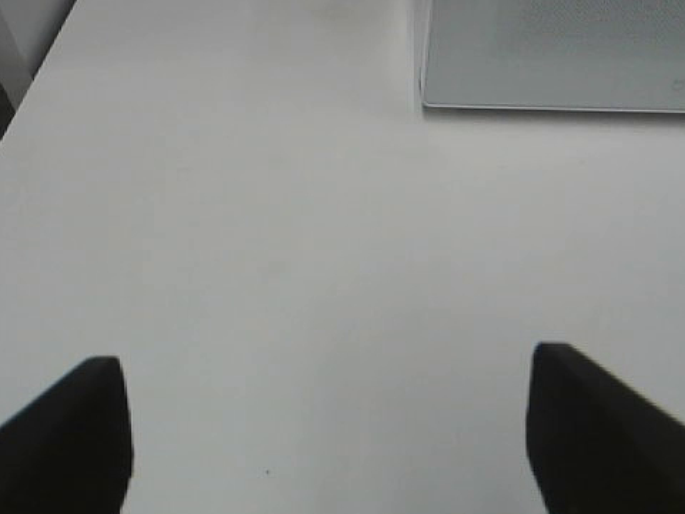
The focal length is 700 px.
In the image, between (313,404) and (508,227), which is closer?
(313,404)

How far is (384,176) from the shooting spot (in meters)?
0.49

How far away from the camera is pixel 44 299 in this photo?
430mm

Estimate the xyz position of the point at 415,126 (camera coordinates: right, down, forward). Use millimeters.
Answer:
(55, -98, 526)

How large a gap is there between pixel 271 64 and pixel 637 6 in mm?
279

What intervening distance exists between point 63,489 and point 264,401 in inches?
11.53

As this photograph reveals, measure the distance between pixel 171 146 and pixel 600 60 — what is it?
30.7 centimetres

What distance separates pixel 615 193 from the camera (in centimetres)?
47.5

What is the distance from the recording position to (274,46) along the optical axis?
59.6cm

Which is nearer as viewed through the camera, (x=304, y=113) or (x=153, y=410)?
(x=153, y=410)

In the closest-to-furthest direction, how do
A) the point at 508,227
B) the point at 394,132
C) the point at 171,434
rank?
the point at 171,434, the point at 508,227, the point at 394,132

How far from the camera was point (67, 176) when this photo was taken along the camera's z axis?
49.8 centimetres

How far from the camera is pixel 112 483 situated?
4.44 inches

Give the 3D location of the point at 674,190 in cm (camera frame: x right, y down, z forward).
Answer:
(22.2, -4.5, 47.5)

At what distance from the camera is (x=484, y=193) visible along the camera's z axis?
478 mm

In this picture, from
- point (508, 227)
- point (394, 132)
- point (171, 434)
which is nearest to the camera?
point (171, 434)

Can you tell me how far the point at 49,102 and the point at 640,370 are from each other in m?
0.46

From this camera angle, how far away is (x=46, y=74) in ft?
1.89

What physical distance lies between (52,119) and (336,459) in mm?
351

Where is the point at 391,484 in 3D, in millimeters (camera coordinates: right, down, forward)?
(24, 112, 354)

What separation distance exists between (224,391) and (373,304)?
0.330 feet

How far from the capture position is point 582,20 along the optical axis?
44.8cm

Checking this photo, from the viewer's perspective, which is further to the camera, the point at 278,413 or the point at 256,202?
the point at 256,202
